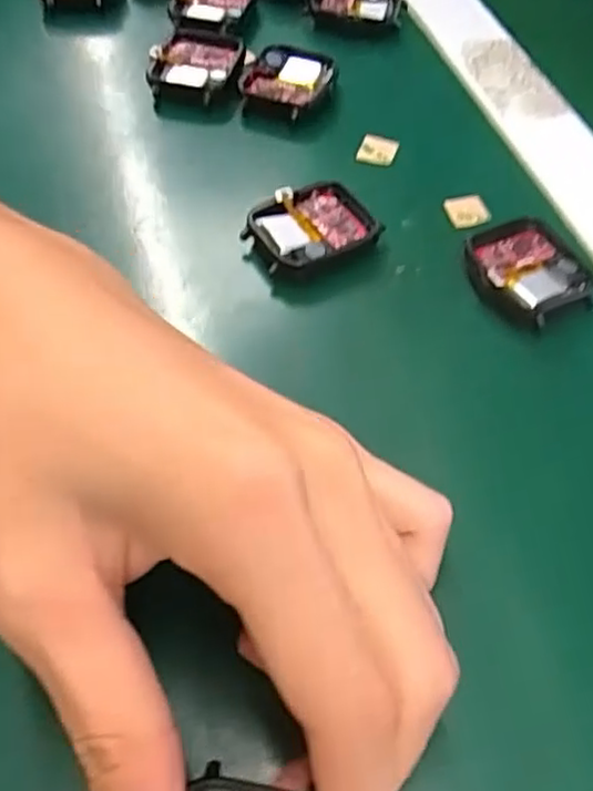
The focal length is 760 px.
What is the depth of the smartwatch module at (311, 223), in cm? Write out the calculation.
Opposite edges: (252, 251), (359, 201)
True size ≈ 4.5 cm
Size in the image = √((359 − 252)² + (251 − 201)²) = 118 px
Distance = focal length × true size ÷ size in the image = 760 × 4.5 ÷ 118 = 29.0 cm
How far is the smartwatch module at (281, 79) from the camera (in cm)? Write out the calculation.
Opposite edges: (244, 71), (333, 83)
True size ≈ 4.0 cm
Size in the image = √((333 − 244)² + (83 − 71)²) = 90 px
Distance = focal length × true size ÷ size in the image = 760 × 4.0 ÷ 90 = 33.8 cm
